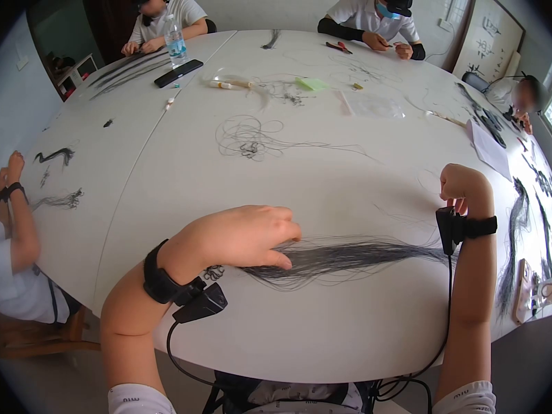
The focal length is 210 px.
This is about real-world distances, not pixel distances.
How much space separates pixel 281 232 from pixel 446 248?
0.835 ft

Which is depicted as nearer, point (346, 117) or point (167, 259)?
point (167, 259)

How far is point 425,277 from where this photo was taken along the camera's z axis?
252 millimetres

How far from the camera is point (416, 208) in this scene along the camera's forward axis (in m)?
0.314

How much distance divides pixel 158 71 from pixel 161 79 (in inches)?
3.60

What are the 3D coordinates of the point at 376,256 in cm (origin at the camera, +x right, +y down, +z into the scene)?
(14.9, 7.3, 28.2)

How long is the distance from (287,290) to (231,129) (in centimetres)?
30.9

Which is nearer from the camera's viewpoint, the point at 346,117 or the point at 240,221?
the point at 240,221

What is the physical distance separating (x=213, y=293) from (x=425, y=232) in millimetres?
339

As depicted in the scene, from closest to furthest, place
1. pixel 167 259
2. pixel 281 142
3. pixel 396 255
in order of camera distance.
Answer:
pixel 167 259, pixel 396 255, pixel 281 142

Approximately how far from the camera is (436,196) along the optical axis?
12.72 inches

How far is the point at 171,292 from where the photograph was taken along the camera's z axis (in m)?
0.180

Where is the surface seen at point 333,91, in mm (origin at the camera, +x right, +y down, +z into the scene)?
(140, -286, 453)

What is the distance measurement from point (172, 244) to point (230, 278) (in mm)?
114

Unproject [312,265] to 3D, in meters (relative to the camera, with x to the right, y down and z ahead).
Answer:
(0.050, 0.081, 0.278)

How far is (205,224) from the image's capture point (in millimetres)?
194

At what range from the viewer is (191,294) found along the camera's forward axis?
0.660 feet

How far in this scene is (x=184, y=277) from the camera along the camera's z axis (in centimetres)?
18.2

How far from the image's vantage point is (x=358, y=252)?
0.934 feet

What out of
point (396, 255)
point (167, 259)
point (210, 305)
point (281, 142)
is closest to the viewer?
point (167, 259)

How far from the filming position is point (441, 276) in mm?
247

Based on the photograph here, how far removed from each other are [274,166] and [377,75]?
1.781 feet
